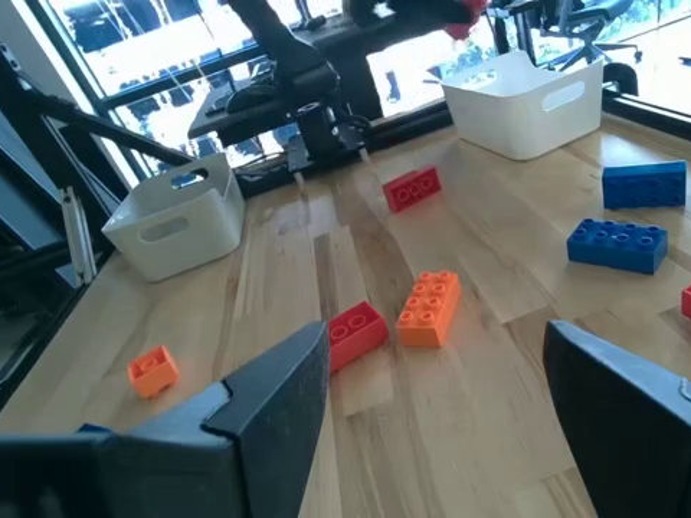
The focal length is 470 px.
the spot at pixel x=228, y=327 z-depth	45.2 centimeters.
the spot at pixel x=45, y=462 distance to camera	3.7 centimeters.
camera distance the spot at pixel x=133, y=23 minus the spot at pixel x=431, y=213	137.7 centimeters.
the spot at pixel x=511, y=239 to the spot at pixel x=92, y=373 straight line	41.2 centimeters.
direct distance the spot at pixel x=45, y=462–the spot at pixel x=431, y=213	48.3 centimeters.
the spot at pixel x=511, y=239 depth	40.5 centimeters.
the spot at pixel x=461, y=176 depth beyond the spot at pixel x=92, y=373	8.5 centimeters.
